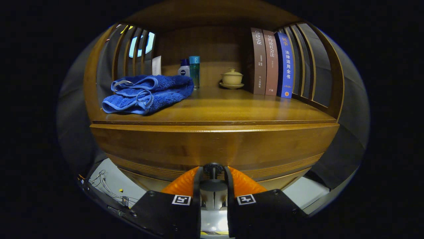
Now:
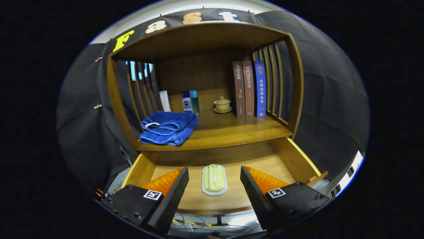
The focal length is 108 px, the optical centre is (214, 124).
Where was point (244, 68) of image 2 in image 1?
[266, 36]
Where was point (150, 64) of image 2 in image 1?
[151, 33]
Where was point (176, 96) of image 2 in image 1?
[173, 67]
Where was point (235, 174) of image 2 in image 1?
hidden
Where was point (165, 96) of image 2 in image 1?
[157, 63]
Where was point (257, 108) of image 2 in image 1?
[282, 85]
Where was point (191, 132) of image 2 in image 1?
[180, 100]
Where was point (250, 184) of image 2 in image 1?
on the gripper
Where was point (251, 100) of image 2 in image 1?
[275, 73]
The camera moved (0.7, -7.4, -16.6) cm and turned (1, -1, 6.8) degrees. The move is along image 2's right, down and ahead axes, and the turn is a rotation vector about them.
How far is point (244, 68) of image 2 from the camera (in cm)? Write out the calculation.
In image 1: (266, 36)
Lens distortion: too large to triangulate
Depth ≈ 35.2 cm
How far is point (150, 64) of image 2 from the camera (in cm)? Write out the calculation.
In image 1: (151, 33)
Lens distortion: too large to triangulate
Depth ≈ 40.1 cm
